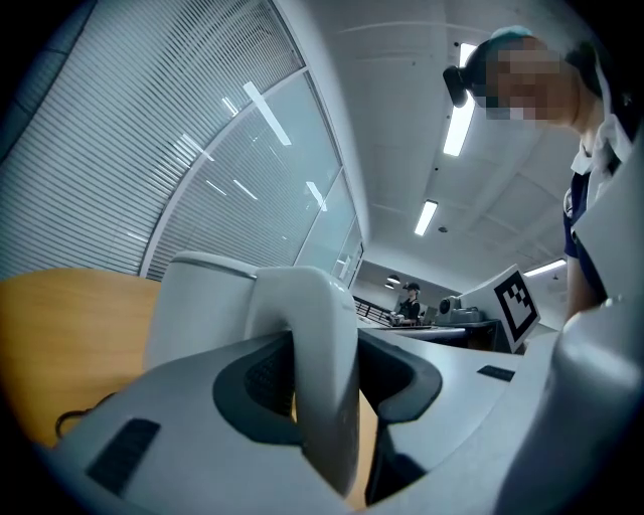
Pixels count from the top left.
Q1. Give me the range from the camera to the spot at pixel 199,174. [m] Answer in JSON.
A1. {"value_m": 0.51}

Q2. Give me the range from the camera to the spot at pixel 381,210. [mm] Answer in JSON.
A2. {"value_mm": 3640}

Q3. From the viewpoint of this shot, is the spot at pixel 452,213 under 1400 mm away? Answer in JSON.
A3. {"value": false}

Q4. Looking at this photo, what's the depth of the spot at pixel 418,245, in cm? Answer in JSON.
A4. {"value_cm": 386}

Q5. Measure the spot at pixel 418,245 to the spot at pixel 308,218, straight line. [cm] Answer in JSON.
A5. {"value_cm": 374}

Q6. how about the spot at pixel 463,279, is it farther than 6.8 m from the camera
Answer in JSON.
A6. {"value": false}

